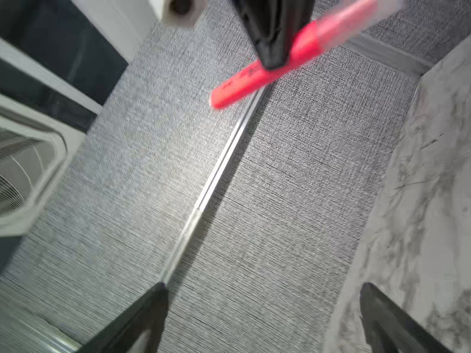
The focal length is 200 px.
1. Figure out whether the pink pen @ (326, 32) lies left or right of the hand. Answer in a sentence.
The lateral correction needed for the pink pen @ (326, 32) is to the right.
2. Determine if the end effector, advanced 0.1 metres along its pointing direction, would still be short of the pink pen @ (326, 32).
no
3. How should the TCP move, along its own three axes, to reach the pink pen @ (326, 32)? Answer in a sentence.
Measured from the fingertips in the end effector's frame, the pink pen @ (326, 32) lies 0.034 metres right, 0.106 metres up and 0.063 metres forward.
